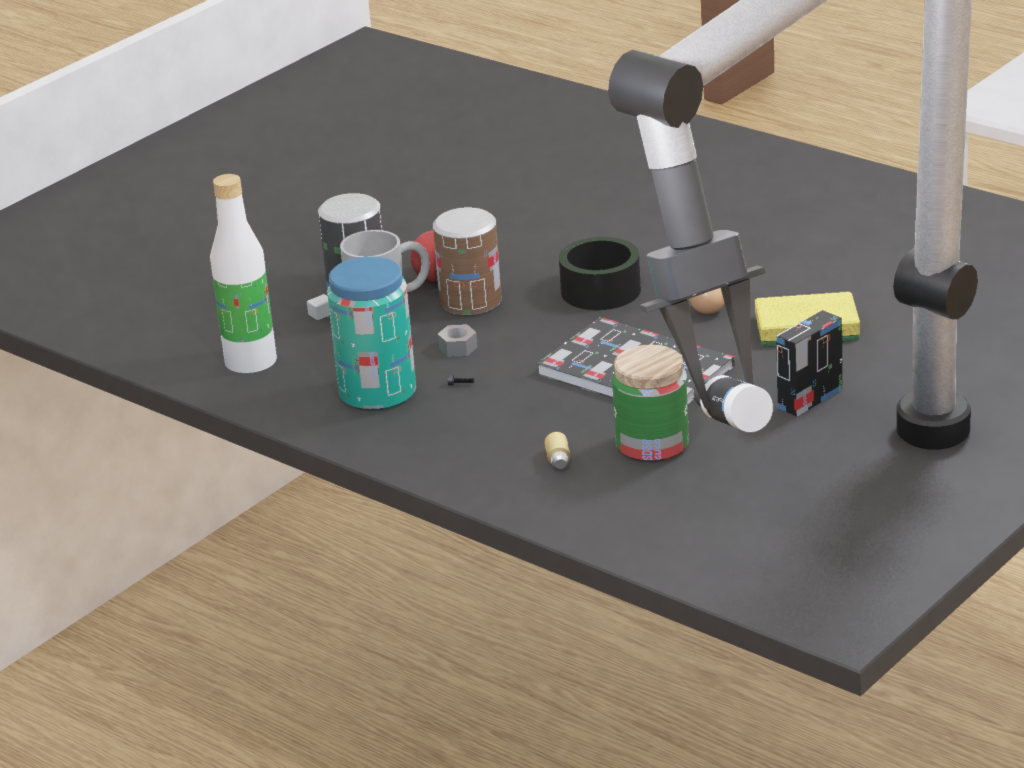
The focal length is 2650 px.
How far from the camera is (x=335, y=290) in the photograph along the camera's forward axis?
2889mm

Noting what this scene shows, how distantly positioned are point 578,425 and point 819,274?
17.00 inches

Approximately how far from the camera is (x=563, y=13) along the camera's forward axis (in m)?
5.633

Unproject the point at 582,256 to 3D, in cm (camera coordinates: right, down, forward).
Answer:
(8.4, -15.2, 317.0)

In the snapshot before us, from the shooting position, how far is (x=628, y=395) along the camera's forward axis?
9.119ft

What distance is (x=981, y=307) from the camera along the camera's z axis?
3.061 metres

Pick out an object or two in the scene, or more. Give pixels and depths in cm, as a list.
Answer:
- block (318, 307): 313.2 cm
- jar (650, 403): 277.5 cm

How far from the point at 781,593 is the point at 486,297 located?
672 mm

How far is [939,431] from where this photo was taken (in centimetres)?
278.6

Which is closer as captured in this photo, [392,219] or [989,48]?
[392,219]

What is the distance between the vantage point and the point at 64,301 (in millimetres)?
3226

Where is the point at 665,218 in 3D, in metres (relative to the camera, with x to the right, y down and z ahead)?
(0.142, -0.153, 2.457)

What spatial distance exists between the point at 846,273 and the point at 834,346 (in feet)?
0.952

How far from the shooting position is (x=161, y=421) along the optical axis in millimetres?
3814

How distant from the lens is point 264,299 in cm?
301.4

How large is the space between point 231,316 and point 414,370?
0.222 meters

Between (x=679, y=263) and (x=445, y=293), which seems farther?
(x=445, y=293)

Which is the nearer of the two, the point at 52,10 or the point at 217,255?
the point at 217,255
